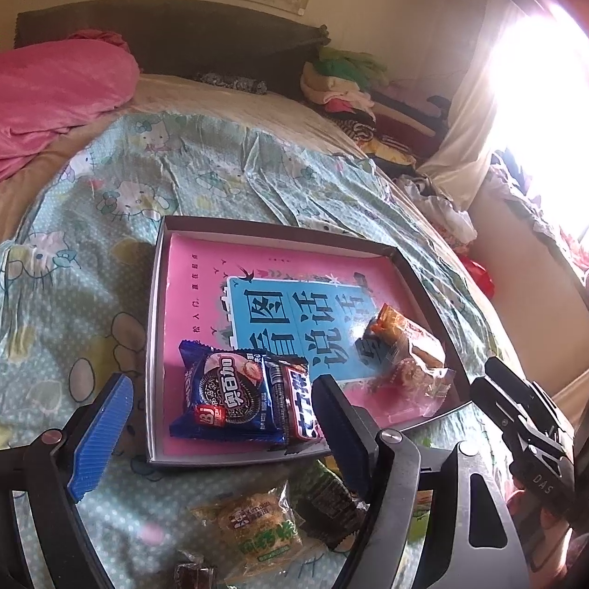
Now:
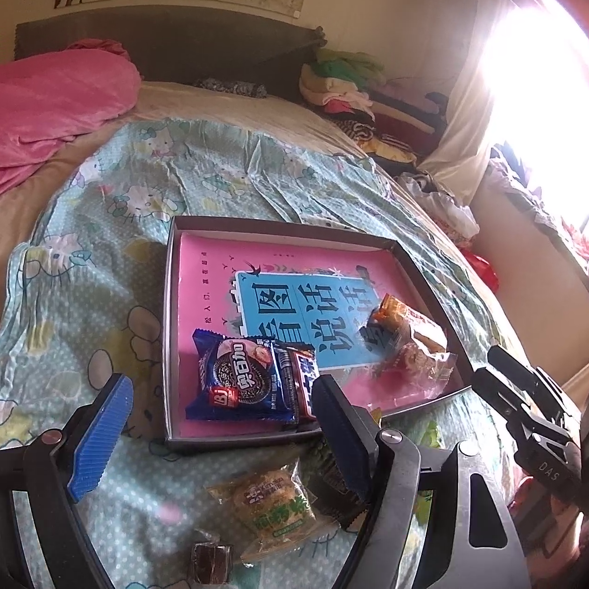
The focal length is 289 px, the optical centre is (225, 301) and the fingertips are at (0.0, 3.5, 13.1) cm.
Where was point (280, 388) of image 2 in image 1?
[270, 407]
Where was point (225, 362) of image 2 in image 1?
[212, 378]
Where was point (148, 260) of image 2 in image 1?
[135, 261]
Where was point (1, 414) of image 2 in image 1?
out of view
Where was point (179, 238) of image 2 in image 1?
[169, 239]
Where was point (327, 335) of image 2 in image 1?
[321, 348]
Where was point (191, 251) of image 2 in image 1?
[181, 253]
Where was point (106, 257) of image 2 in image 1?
[92, 258]
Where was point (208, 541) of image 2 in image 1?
[191, 563]
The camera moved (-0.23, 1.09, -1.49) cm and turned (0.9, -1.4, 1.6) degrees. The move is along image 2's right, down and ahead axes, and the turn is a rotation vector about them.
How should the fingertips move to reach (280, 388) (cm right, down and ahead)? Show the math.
Match in image 1: (270, 407)
Lens distortion: too large to triangulate
Depth: about 18.7 cm
Right of the camera: about 3.8 cm
Down from the camera: about 5.9 cm
From the fingertips = (right, down, depth) - fingertips = (3.8, 5.9, 18.7) - (0.0, 3.5, 13.1) = (3.8, 2.4, 5.6) cm
Between the fingers? no
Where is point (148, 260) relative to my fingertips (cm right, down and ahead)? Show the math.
Match in image 1: (135, 261)
Lens distortion: small
Corrected for the turn = (135, 261) rotated by (-0.9, 1.4, -1.6) degrees = (142, 268)
Shift in y = 268 - 260 = 8 px, too small to triangulate
Depth: about 28.1 cm
Right of the camera: about -7.7 cm
Down from the camera: about -4.2 cm
From the fingertips = (right, down, depth) - fingertips = (-7.7, -4.2, 28.1) - (0.0, 3.5, 13.1) = (-7.7, -7.7, 15.0) cm
Between the fingers? no
